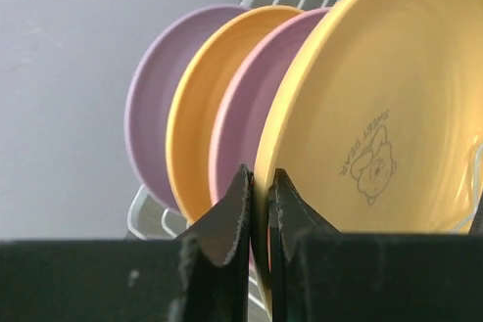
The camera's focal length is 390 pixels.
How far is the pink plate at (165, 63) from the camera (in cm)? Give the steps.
True size ≈ 14.8 cm
Opposite edges: (141, 181), (201, 8)
Apparent size = √((201 - 141)² + (181 - 8)²) = 183 px
Distance from the camera = focal length · true size / apparent size = 390 · 14.8 / 183 = 31.5 cm
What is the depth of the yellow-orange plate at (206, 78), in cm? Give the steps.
True size ≈ 14.1 cm
Opposite edges: (173, 191), (258, 8)
Apparent size = √((258 - 173)² + (191 - 8)²) = 202 px
Distance from the camera = focal length · true size / apparent size = 390 · 14.1 / 202 = 27.2 cm
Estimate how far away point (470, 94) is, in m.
0.227
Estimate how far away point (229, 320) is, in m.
0.060
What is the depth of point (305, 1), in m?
0.510
